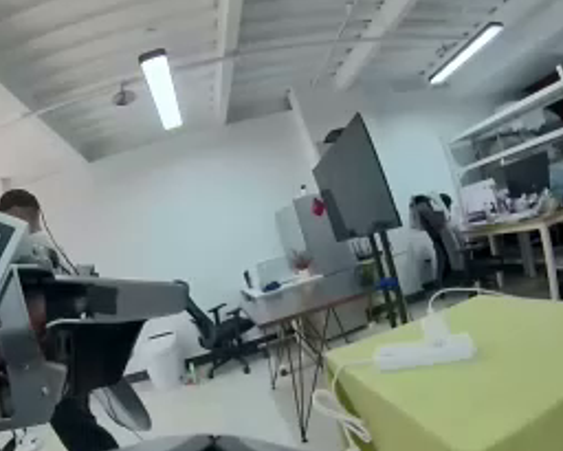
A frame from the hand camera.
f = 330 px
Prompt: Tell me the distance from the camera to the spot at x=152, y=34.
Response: 2.24 metres

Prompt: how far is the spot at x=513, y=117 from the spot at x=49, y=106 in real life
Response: 4.98 metres

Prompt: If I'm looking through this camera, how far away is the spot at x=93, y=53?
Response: 2.14 metres

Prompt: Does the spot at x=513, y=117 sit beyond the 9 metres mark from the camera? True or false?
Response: false

